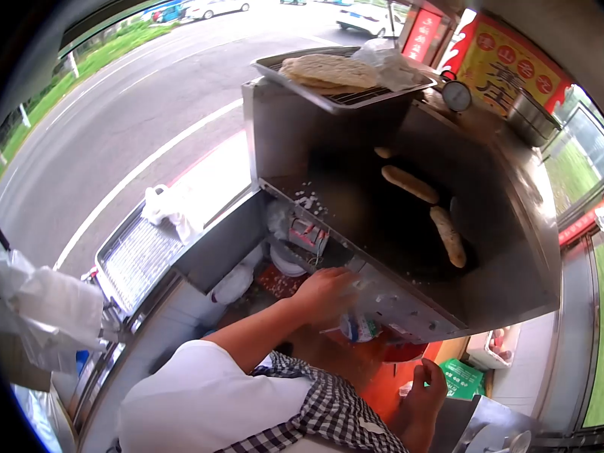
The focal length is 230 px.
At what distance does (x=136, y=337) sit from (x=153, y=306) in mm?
176

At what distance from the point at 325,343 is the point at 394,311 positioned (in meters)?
0.604

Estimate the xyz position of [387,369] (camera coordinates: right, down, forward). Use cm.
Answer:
(56.0, 97.6, 128.6)

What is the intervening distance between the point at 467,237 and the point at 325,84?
2.108ft

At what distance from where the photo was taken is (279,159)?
73.9 centimetres

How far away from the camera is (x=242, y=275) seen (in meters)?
1.059

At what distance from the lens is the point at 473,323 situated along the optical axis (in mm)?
529

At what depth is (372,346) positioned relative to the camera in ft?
3.830

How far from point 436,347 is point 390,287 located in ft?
4.276

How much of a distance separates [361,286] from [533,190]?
713mm

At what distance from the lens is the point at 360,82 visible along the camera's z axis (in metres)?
0.417

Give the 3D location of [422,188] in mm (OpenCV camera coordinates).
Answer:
(413, -139, 722)

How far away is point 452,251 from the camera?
0.590 metres

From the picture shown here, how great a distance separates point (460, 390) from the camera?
1057 millimetres

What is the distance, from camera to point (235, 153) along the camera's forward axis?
3.860 feet

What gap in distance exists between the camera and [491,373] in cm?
108.0

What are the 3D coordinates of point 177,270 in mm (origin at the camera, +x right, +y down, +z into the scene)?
(-419, 137, 688)
